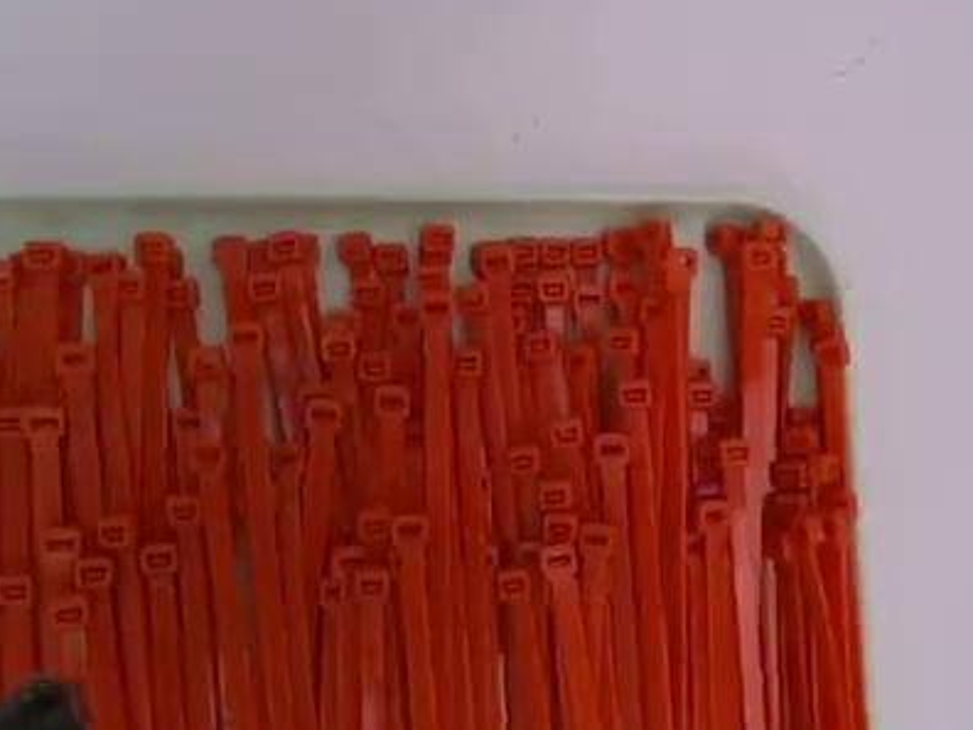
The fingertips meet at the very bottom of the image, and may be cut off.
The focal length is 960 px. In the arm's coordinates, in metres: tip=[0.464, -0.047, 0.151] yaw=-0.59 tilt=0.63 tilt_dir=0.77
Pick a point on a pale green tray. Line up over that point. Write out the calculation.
Pale green tray: pixel (337, 210)
Where the gripper would land: (460, 607)
Error right in the image ≈ -0.036 m
Error up in the image ≈ 0.107 m
Image right, in the arm's axes = (cos(yaw), sin(yaw)) = (cos(-0.59), sin(-0.59)) = (0.831, -0.556)
Image up, in the arm's axes = (-sin(yaw), cos(yaw)) = (0.556, 0.831)
Move = error right · image right + error up · image up = -0.036 · (0.831, -0.556) + 0.107 · (0.556, 0.831) = (0.030, 0.109) m
Target = tip + move = (0.464, -0.047) + (0.030, 0.109) = (0.494, 0.062) m
Distance to move = √(0.030² + 0.109²) = 0.113 m
Lined up to begin with (within 0.02 m)? 0.113 ≥ 0.02, so no
